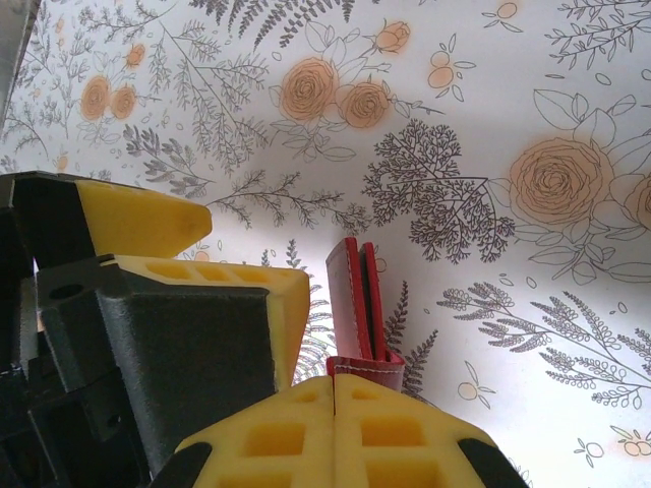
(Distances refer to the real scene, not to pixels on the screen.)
Going straight from the spot at x=576, y=386 to the spot at x=176, y=361 covers 6.4 inches.
The range offset of the spot at x=367, y=39 beyond the spot at x=576, y=386 is 2.4 inches.
The spot at x=176, y=361 appears at a camera distance of 3.4 inches.
The photo places the spot at x=540, y=202 at a depth of 7.0 inches.
The distance from the camera to the spot at x=67, y=251 is 6.7 inches.
Measured point to point, the spot at x=480, y=373 and the spot at x=67, y=251 are 7.6 inches apart.
Seen from the camera, the spot at x=480, y=373 lies at a depth of 7.2 inches.
